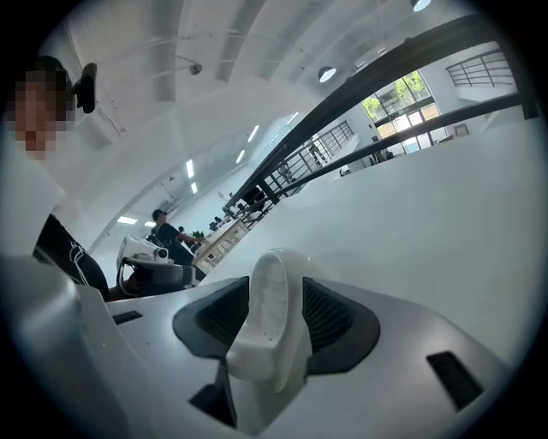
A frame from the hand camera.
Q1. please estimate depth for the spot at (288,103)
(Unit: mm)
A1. 3658 mm

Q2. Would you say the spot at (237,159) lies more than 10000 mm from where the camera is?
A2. Nope

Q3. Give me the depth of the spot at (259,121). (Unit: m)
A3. 3.154 m

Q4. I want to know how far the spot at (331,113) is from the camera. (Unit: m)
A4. 0.383 m

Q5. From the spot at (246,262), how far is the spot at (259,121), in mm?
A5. 3989 mm

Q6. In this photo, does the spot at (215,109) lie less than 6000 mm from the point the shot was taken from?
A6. Yep

